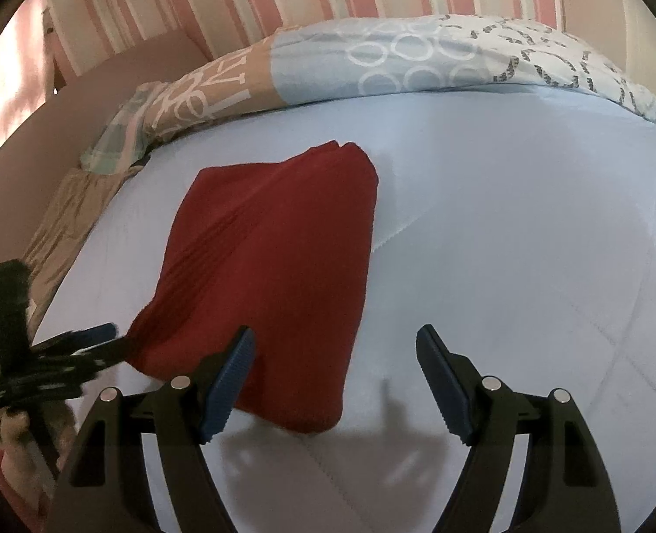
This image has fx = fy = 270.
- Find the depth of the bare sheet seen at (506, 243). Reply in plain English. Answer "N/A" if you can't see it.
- In camera coordinates, the bare sheet seen at (506, 243) has a depth of 22.0cm.
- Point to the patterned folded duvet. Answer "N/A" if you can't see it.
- (375, 69)
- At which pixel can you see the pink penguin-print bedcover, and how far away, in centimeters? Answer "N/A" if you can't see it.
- N/A
